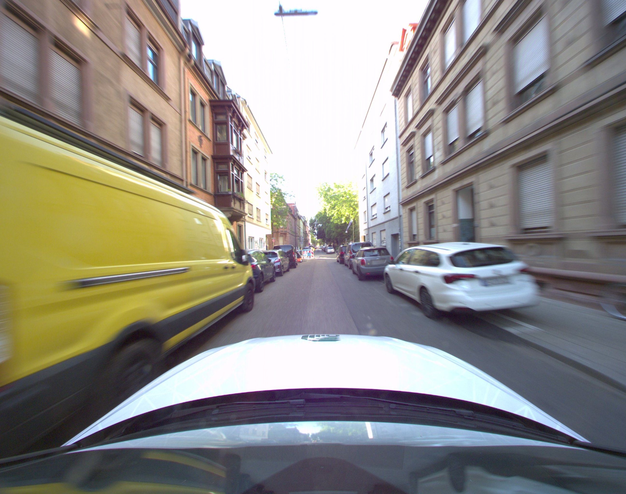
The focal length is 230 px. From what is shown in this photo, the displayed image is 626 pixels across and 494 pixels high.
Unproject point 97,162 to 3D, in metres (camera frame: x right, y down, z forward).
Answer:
(-1.93, -0.73, 2.06)

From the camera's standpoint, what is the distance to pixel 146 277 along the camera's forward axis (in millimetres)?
2405

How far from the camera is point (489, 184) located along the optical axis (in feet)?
24.7

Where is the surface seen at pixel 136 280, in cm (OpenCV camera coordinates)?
(-176, 34, 227)

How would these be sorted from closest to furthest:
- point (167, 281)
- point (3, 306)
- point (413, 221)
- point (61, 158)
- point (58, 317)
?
point (3, 306)
point (58, 317)
point (61, 158)
point (167, 281)
point (413, 221)

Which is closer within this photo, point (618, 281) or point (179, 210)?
point (179, 210)

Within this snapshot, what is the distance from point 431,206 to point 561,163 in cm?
686

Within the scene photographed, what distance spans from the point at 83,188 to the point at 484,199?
959 cm

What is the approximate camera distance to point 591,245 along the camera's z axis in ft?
15.8

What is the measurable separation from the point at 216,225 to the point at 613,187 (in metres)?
7.66

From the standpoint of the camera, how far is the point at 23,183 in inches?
59.1

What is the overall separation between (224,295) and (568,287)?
7.35m

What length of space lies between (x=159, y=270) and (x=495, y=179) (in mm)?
9050

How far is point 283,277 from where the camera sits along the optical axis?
12.2 m

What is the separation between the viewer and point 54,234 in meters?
1.63

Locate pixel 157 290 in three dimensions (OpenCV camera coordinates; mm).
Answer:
(-1751, 488, 2562)

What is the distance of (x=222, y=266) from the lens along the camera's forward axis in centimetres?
427

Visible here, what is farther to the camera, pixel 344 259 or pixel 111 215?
pixel 344 259

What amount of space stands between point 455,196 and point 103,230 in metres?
10.8

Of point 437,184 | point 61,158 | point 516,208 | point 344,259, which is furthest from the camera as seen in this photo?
point 344,259

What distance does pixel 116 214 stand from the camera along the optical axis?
215 centimetres

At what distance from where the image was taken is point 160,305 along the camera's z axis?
8.51ft

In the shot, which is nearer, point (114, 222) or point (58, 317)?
point (58, 317)
